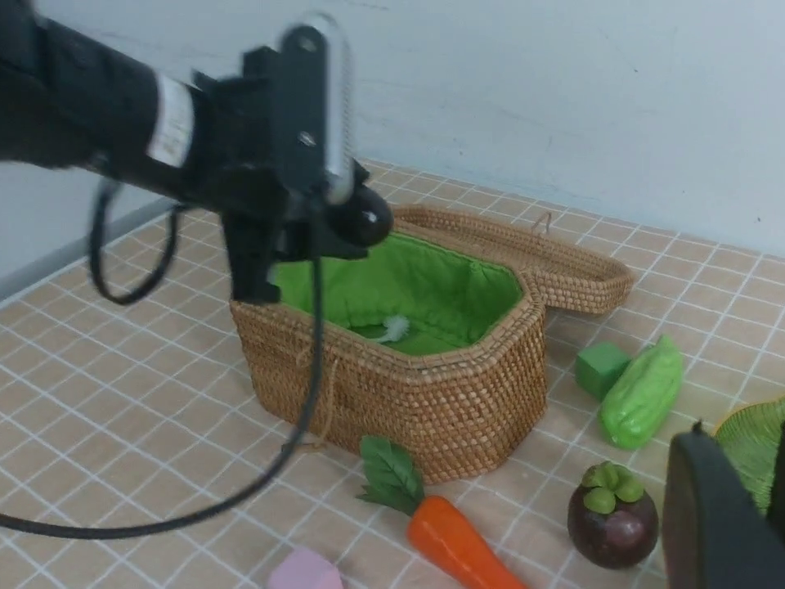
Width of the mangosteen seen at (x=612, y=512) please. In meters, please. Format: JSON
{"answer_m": 0.064}
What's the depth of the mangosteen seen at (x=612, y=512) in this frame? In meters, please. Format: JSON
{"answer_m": 0.503}
